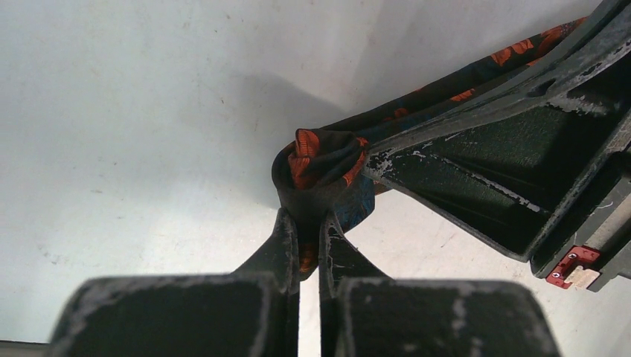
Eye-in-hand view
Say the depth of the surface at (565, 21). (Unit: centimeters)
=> Depth: 20.7 centimeters.
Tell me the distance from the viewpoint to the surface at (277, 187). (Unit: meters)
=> About 0.131 meters from the camera.
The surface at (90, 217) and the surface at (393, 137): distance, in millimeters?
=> Best guess: 143 millimeters.
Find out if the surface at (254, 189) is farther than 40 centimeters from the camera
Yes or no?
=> no
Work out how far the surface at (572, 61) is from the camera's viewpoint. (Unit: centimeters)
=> Maybe 10.2 centimeters.
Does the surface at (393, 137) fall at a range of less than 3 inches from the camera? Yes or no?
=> no
